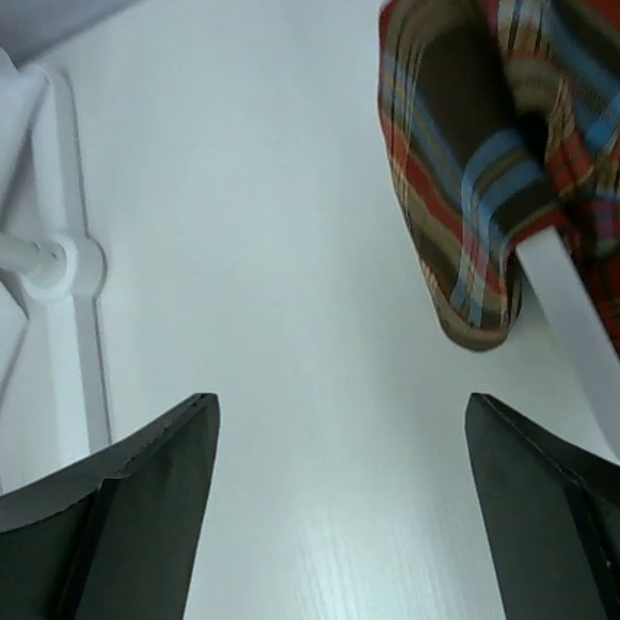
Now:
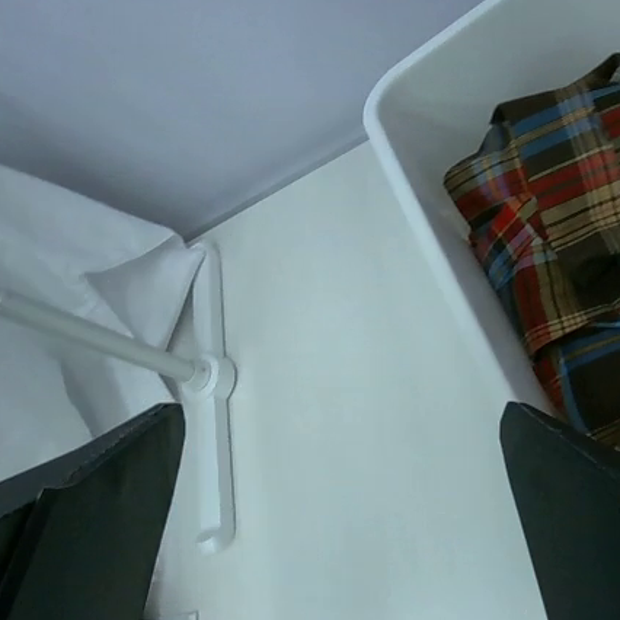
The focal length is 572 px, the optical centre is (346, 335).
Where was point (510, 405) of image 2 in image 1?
on the gripper
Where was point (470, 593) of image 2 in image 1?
[451, 562]
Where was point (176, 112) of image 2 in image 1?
out of view
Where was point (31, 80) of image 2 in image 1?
out of view
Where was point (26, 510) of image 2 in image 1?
on the gripper
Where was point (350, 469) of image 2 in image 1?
[276, 397]
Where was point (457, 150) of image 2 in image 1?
out of view
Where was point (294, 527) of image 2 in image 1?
hidden
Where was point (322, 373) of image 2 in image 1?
[232, 262]
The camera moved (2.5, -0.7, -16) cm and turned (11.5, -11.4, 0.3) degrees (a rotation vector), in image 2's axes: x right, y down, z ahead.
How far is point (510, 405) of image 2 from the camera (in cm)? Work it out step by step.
Match in image 1: it moves with the camera, so can't triangulate
Depth ≈ 14.5 cm
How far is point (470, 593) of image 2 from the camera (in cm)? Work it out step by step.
Match in image 1: (451, 562)
Lens distortion: small
Without the rotation = (451, 562) rotated by (-11.5, 11.4, -0.3) degrees = (597, 729)
Disparity in y = 729 − 593 = 136 px
Pixels from centre = 729 − 335 = 394 px
Depth = (focal length × move down − pixels from centre × move ahead) / disparity = (572 × (-0.7) − 394 × (-16)) / 136 = (-400.4 − (-6304)) / 136 = 5903.6 / 136 = 43.4 cm
